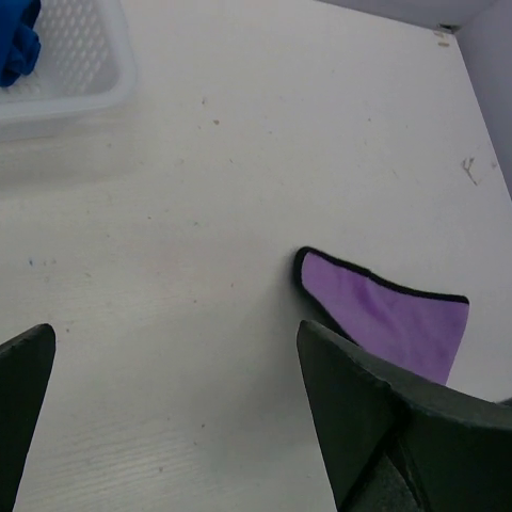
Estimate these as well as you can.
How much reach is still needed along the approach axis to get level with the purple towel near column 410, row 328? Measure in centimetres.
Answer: 19.2 centimetres
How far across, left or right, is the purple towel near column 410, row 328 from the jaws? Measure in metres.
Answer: 0.266 metres to the right
